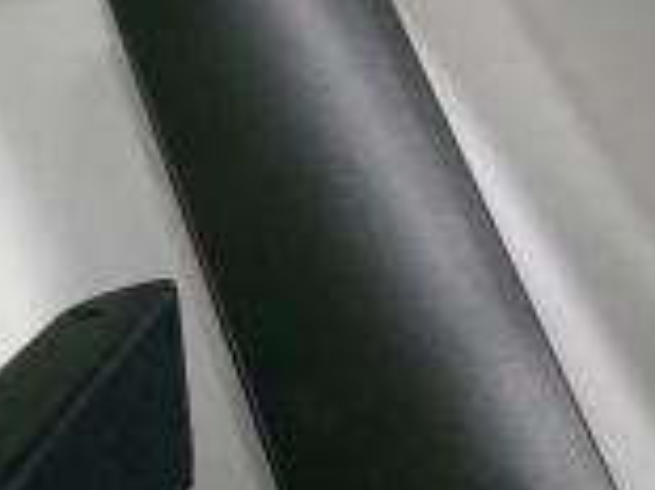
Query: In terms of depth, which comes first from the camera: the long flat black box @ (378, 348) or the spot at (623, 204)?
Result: The long flat black box @ (378, 348) is the nearer one.
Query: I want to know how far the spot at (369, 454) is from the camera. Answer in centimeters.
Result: Approximately 13.7 centimeters.
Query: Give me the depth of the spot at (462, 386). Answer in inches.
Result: About 5.6 inches.
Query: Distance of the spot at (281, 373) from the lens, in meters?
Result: I'd say 0.141 meters.
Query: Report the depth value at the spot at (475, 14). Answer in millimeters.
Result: The spot at (475, 14) sits about 242 millimeters away.
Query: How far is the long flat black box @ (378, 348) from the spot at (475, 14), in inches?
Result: Roughly 5.1 inches in a straight line.
